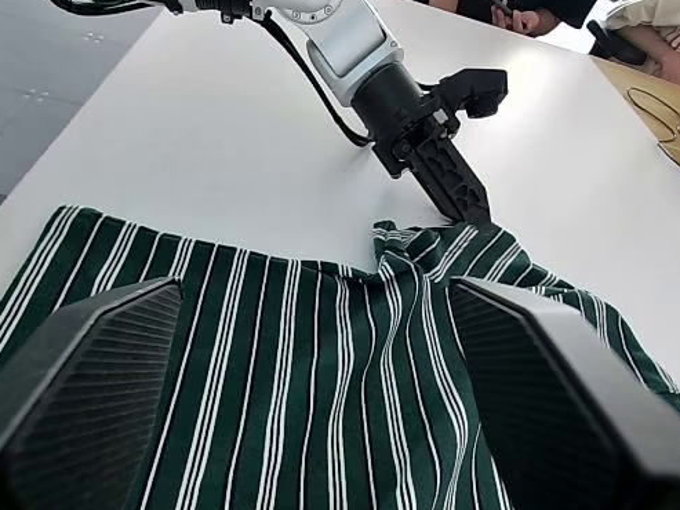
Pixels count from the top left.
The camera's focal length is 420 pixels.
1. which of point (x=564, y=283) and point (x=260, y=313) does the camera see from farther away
Point (x=564, y=283)
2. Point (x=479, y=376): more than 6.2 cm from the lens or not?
Yes
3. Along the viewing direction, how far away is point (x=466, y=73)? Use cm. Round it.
Roughly 35 cm
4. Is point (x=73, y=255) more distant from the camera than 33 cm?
No
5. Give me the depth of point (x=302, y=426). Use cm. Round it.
Roughly 22 cm
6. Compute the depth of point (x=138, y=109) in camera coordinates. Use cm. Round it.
Roughly 37 cm
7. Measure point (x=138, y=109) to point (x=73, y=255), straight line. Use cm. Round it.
Roughly 18 cm
